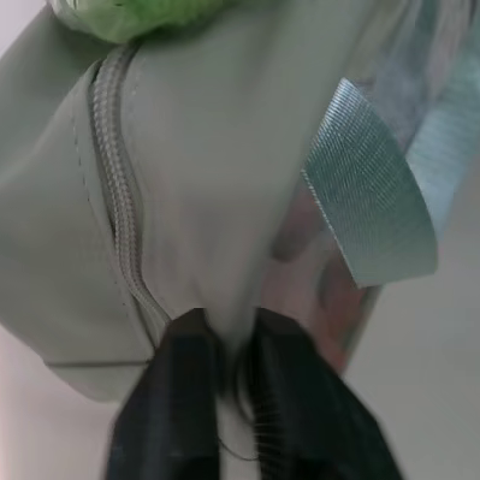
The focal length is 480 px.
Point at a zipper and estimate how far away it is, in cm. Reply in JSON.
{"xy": [120, 187], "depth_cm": 10.0}
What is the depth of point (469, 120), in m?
0.171
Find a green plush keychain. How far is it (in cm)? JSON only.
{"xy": [113, 21], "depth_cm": 10.1}
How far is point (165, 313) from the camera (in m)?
0.114
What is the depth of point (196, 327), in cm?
8.4
